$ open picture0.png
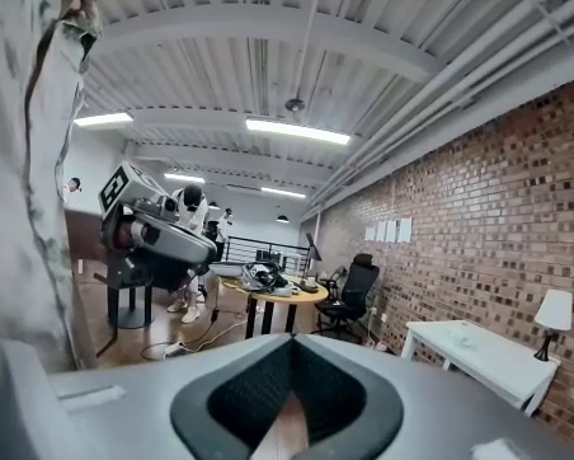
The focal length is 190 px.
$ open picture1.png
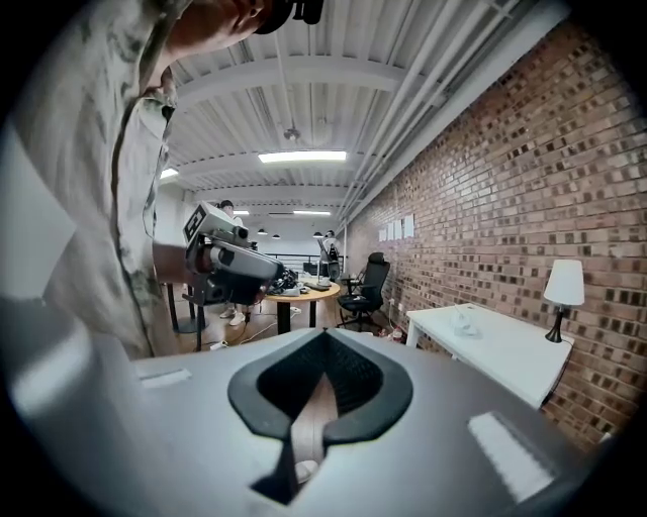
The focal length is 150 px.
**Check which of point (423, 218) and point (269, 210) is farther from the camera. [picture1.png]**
Point (269, 210)

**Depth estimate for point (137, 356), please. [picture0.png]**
About 1.18 metres

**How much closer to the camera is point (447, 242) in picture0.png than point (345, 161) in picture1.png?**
1.13 metres

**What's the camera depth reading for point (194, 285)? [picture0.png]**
About 2.23 metres

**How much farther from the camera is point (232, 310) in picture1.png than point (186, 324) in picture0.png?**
0.31 metres

